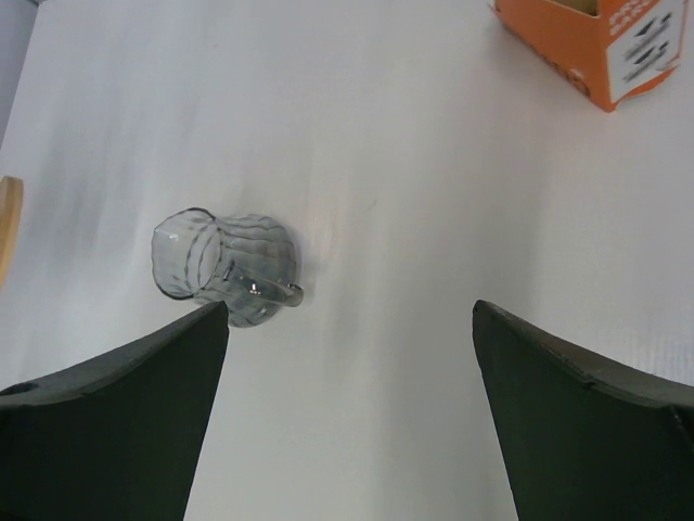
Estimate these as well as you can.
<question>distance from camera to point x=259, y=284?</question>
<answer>About 34cm.</answer>
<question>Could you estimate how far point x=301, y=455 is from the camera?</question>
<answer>36cm or so.</answer>
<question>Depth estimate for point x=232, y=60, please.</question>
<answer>Its depth is about 50cm.</answer>
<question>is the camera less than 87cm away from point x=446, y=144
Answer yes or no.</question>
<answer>yes</answer>
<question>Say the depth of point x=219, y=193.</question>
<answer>Looks like 46cm.</answer>
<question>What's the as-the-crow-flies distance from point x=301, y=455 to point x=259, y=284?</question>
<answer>My estimate is 15cm.</answer>
